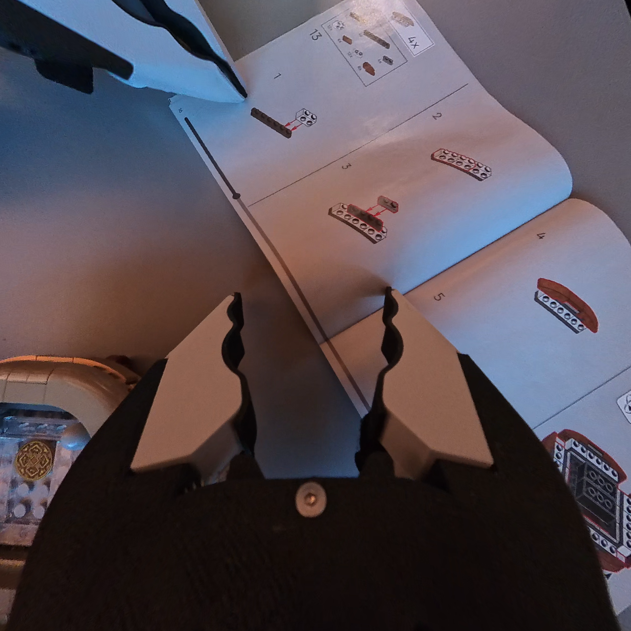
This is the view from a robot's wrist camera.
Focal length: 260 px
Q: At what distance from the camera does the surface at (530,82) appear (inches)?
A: 7in
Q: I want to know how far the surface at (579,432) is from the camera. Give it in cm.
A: 15cm
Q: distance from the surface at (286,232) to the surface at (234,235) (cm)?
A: 3cm
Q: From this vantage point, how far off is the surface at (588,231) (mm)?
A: 155mm
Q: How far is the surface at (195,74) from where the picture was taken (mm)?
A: 144mm
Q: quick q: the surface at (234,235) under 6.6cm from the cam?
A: no
